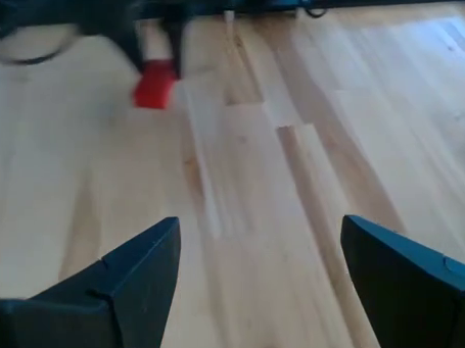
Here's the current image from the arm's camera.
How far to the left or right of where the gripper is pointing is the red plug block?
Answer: 8.9 cm to the left
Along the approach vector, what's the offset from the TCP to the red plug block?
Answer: 22.3 cm
